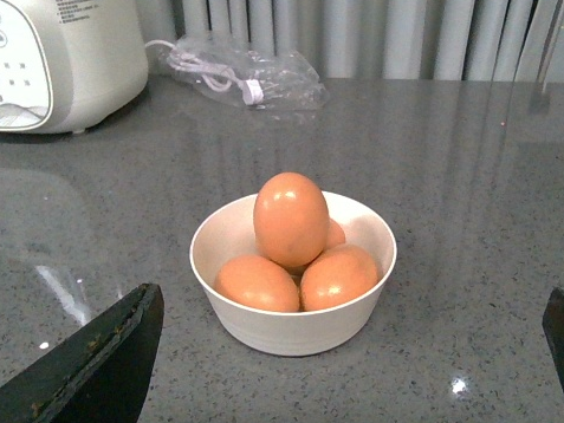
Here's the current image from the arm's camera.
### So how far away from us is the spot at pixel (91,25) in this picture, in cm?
48 centimeters.

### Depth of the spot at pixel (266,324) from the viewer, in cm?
About 24 centimeters.

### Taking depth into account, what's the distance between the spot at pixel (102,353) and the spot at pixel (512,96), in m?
Close to 0.68 meters.

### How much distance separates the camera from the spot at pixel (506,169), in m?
Estimated at 0.45 meters.

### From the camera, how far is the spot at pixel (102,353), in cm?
It's 8 centimeters away.

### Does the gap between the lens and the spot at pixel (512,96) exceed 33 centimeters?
Yes

